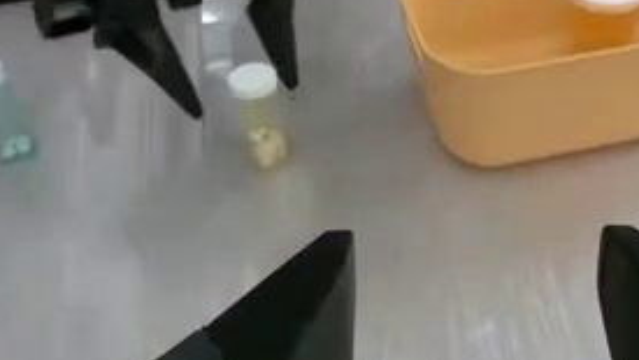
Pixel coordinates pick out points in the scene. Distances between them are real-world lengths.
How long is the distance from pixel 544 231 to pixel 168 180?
0.219 meters

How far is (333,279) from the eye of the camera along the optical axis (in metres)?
0.089

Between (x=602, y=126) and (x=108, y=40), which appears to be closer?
(x=602, y=126)

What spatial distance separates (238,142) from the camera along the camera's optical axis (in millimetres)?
476

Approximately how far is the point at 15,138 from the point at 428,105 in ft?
0.829

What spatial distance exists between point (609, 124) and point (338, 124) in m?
0.166

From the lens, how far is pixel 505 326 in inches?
13.72

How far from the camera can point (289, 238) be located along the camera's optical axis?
0.411 m

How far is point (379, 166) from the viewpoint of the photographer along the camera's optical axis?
44.4cm

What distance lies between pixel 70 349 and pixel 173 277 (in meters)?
0.057

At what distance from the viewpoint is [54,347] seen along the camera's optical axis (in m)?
0.380

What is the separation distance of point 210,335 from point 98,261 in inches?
14.06

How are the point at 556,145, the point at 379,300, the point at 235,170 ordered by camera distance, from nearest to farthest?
1. the point at 379,300
2. the point at 556,145
3. the point at 235,170

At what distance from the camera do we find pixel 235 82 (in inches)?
16.71

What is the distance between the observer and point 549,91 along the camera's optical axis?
1.237ft

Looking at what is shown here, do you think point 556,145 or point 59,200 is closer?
point 556,145

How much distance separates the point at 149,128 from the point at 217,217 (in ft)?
0.333

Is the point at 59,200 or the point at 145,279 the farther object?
the point at 59,200

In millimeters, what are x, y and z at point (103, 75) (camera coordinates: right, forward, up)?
(-149, 553, 74)

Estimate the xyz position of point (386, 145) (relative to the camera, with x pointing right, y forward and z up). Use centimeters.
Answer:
(4.2, 45.8, 2.1)

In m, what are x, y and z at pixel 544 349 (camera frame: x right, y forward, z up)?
(0.102, 0.337, -0.077)

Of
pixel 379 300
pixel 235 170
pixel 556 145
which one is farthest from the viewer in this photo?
pixel 235 170

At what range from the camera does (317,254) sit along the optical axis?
0.099 meters
